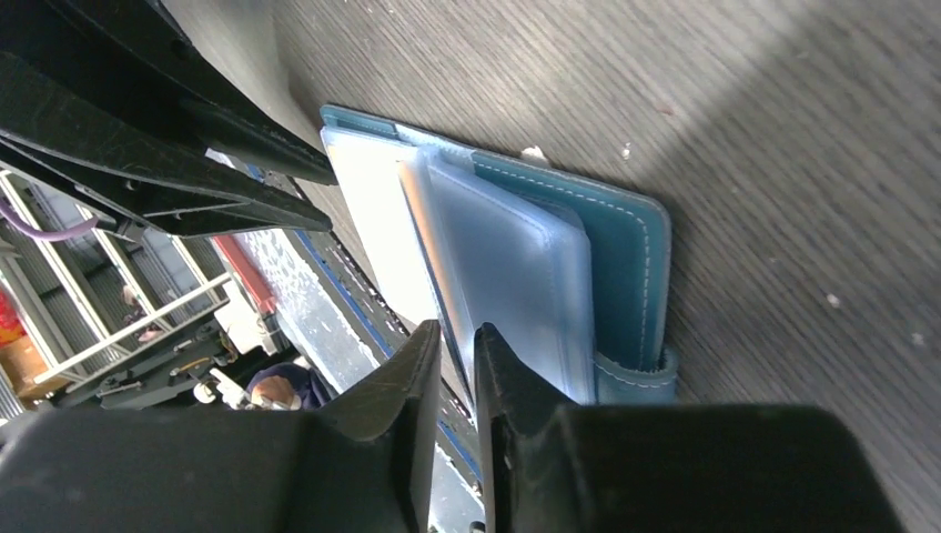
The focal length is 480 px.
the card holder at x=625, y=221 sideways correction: 38 millimetres to the right
